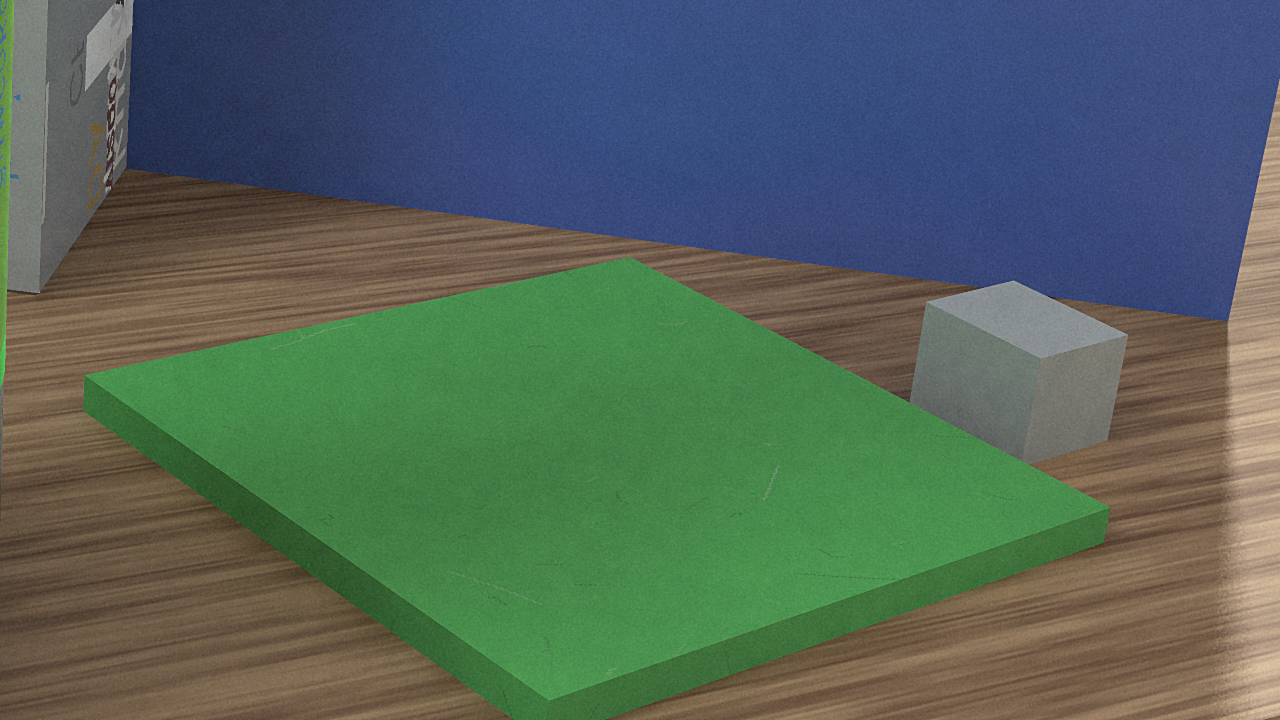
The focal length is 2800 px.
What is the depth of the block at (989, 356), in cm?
42.9
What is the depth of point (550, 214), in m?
0.492
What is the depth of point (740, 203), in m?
0.488
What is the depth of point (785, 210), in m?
0.488
